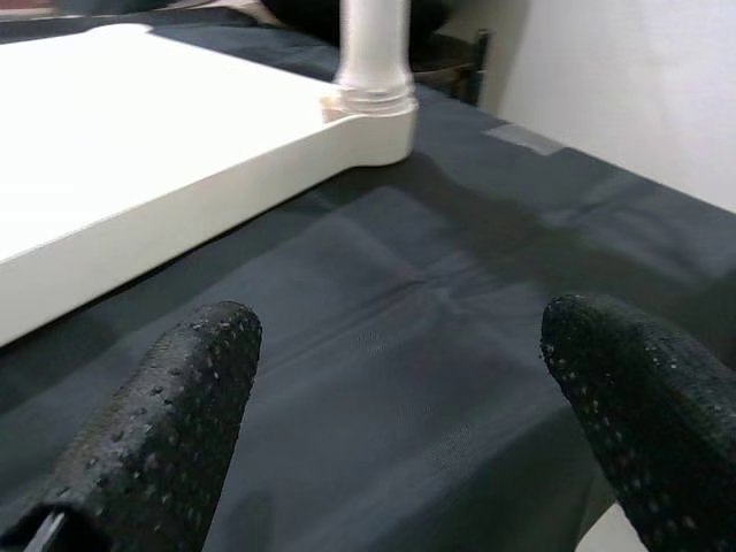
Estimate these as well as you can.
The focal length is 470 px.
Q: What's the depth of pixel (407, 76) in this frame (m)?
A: 0.336
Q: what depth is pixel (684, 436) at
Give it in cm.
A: 6.4
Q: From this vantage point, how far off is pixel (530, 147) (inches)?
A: 16.3
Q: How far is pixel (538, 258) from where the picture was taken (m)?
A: 0.278
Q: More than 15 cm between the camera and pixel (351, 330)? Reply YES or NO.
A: YES
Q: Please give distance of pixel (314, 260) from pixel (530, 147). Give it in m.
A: 0.251
